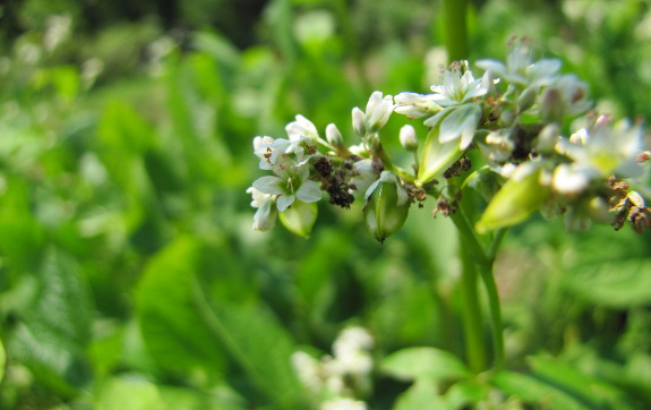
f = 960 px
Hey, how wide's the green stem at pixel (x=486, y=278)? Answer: 0.001 meters
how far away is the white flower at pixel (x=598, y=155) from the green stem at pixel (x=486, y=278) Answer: 0.019 meters
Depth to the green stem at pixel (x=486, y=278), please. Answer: 0.080 meters
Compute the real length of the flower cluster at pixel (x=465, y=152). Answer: 0.028 meters
